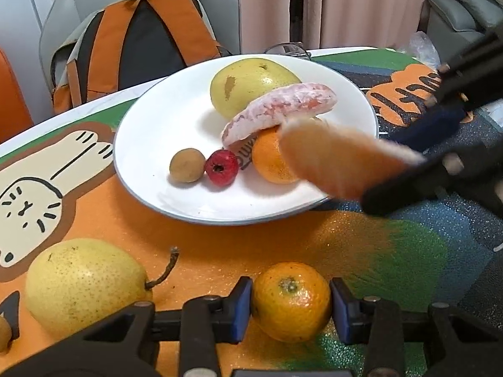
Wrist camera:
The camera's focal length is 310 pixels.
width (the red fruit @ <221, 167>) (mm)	26
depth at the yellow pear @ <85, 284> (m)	0.13
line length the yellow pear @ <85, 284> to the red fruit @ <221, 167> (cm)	12
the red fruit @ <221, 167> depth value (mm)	219
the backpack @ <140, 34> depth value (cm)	48
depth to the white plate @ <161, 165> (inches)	9
